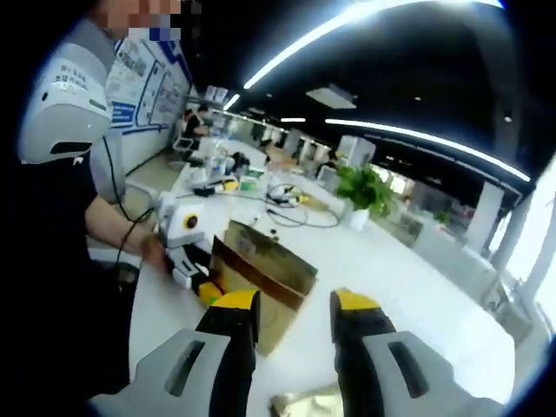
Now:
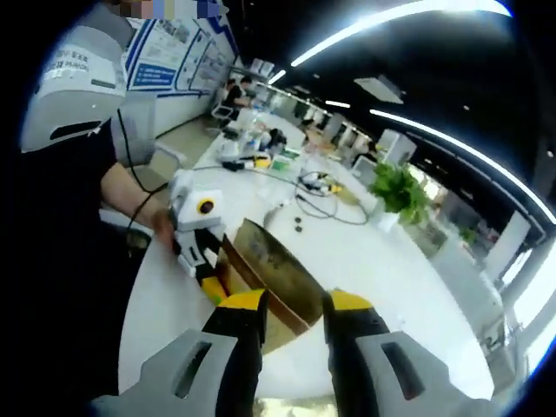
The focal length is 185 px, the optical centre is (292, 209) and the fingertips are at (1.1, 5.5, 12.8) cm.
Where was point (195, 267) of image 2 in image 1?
[190, 276]
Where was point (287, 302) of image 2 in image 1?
[281, 283]
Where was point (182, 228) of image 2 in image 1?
[171, 245]
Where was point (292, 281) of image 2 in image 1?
[281, 264]
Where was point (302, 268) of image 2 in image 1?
[288, 253]
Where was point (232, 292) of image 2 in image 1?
[227, 290]
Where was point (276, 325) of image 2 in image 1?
[274, 309]
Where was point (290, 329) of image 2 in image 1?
[289, 308]
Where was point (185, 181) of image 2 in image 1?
[170, 200]
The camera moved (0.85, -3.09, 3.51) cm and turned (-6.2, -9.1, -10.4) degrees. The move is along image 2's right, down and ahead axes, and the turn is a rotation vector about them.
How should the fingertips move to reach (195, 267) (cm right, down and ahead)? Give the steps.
In image 1: (190, 276)
Lens distortion: large, but it mostly cancels out here
With the camera's turn undone = (190, 276) rotated by (6.2, 9.1, 10.4) degrees = (220, 235)
Shift in y = 235 - 267 = -32 px
Pixels from centre = 235 - 209 = 26 px
Depth = (focal length × move down - pixels from centre × move ahead) / shift = (185 × (-3.09) - 26 × 3.51) / (-32) = (-571.65 - 91.26) / (-32) = -662.91 / (-32) = 20.7 cm
Right of the camera ≈ -12.6 cm
Down from the camera ≈ 7.5 cm
Offset = (right, down, depth) - fingertips = (-12.6, 7.5, 20.7) - (1.1, 5.5, 12.8) = (-13.7, 2.0, 7.9) cm
Between the fingers? no
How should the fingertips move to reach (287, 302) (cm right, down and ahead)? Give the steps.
In image 1: (281, 283)
Lens distortion: too large to triangulate
Estimated depth ≈ 15.3 cm
Right of the camera ≈ -0.5 cm
Down from the camera ≈ 8.6 cm
Offset = (right, down, depth) - fingertips = (-0.5, 8.6, 15.3) - (1.1, 5.5, 12.8) = (-1.6, 3.1, 2.5) cm
Between the fingers? no
